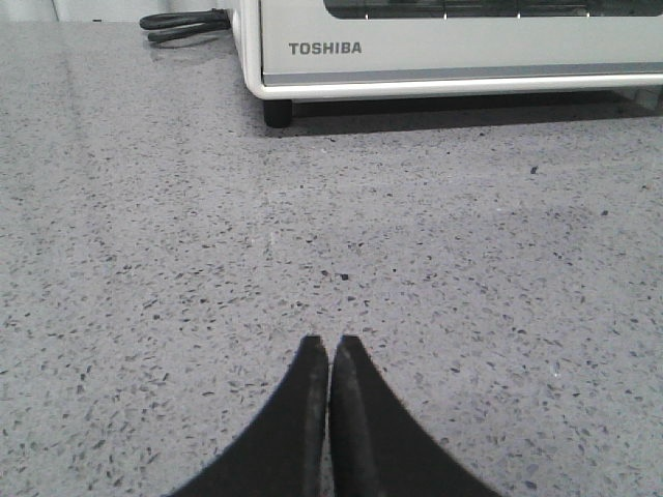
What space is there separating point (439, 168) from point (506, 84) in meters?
0.07

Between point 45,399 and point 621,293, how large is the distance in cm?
20.8

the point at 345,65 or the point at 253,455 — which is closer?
the point at 253,455

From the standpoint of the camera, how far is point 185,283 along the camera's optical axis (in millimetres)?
203

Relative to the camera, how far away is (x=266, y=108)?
1.027 ft

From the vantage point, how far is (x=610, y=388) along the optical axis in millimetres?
166

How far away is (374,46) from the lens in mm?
290

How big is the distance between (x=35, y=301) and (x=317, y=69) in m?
0.18

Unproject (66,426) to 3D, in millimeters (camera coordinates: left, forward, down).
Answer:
(78, 152, 58)

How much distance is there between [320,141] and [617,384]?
0.20 metres

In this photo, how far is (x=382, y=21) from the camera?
28.3 cm

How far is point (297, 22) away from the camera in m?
0.28

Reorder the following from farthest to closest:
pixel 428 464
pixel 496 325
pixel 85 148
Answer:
1. pixel 85 148
2. pixel 496 325
3. pixel 428 464

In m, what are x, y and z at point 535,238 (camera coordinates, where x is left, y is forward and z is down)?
(-0.091, 0.230, 0.005)

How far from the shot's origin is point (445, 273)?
20.9 cm

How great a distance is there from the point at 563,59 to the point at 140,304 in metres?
0.28

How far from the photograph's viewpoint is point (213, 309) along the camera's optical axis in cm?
19.2

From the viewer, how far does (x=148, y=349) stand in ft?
0.58

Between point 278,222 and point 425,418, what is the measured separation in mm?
115

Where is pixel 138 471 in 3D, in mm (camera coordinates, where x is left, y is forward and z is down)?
(53, 141, 67)

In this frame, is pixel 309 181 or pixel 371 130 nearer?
pixel 309 181

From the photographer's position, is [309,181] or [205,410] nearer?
[205,410]

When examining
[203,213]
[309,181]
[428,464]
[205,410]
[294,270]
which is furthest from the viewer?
[309,181]
